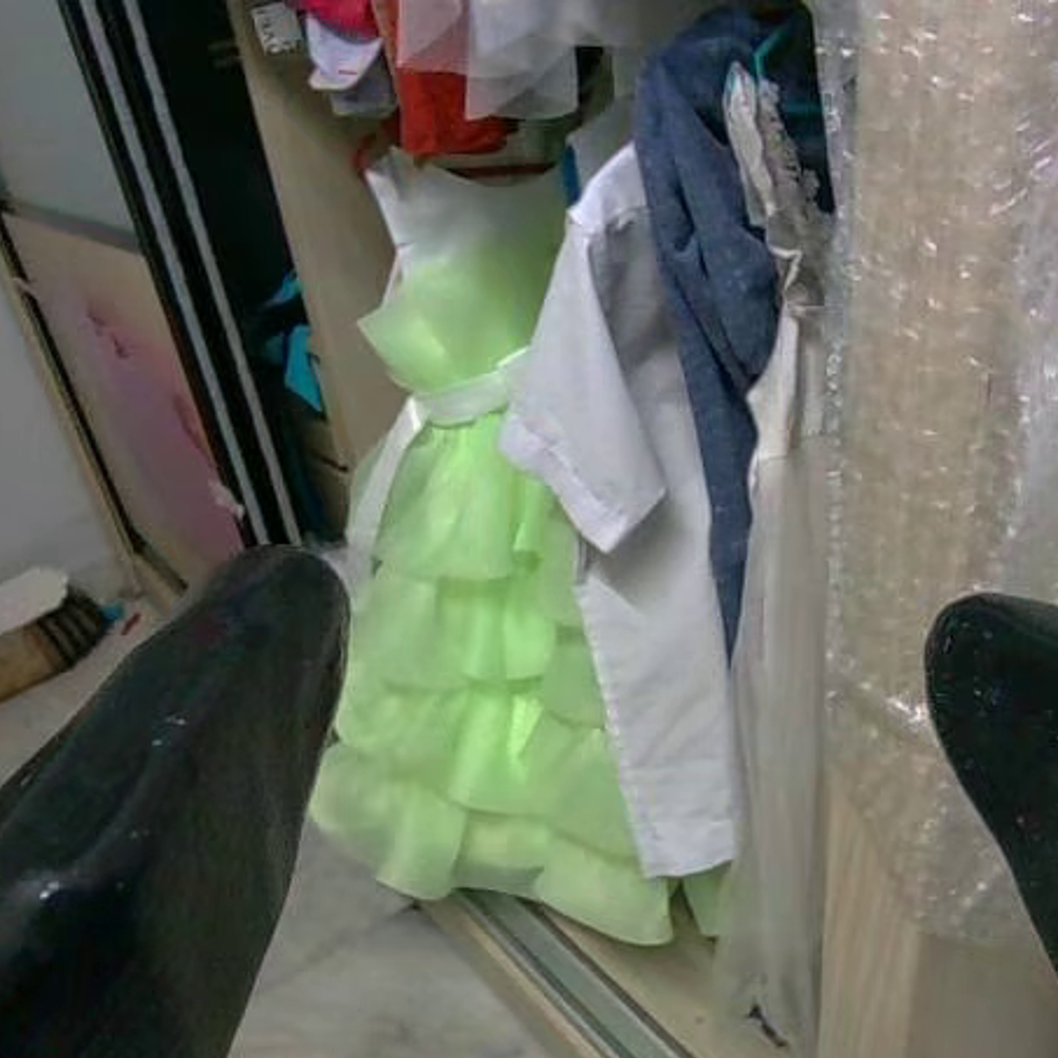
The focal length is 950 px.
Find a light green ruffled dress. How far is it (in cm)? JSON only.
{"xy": [470, 776], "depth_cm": 80.2}
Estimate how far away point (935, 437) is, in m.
0.273
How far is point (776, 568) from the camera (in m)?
0.607
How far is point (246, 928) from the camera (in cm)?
7.6
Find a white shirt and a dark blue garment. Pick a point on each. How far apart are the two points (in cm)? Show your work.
White shirt: at (599, 426), depth: about 57.1 cm
Dark blue garment: at (718, 269), depth: about 53.9 cm
Offset across the image: about 10.8 cm
Depth offset = 57.1 - 53.9 = 3.2 cm
Distance = sqrt(offset across the image^2 + depth offset^2) = sqrt(10.8^2 + 3.2^2) = 11.3 cm
